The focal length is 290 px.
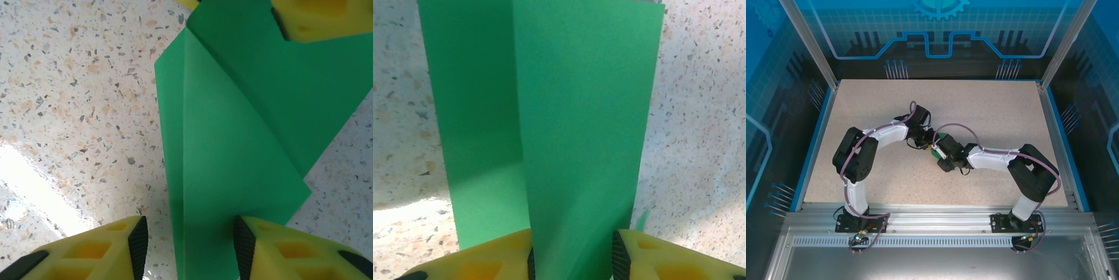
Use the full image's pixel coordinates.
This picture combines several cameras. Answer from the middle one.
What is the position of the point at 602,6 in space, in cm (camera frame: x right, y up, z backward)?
(1.6, 5.0, -10.8)

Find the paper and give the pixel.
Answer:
(583, 106)

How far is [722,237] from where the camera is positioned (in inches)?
10.56

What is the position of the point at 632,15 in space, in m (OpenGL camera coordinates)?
(0.030, 0.052, -0.118)

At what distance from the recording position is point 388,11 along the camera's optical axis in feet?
0.258

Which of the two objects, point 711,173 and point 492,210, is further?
point 711,173

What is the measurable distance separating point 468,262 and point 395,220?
0.046 metres

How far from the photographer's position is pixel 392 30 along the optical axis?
0.081 metres

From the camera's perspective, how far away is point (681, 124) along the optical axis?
0.546 ft

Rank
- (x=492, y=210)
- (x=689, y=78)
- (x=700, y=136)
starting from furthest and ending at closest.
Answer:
(x=700, y=136) > (x=689, y=78) > (x=492, y=210)

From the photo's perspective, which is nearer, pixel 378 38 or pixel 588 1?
pixel 378 38

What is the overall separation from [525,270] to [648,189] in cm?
12.2

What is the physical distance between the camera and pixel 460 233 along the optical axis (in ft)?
0.381

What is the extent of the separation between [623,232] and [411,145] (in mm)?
71

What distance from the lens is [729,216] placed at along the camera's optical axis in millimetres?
259

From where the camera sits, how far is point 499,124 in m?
0.107

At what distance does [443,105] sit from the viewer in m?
0.094

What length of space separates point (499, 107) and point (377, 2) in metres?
0.045
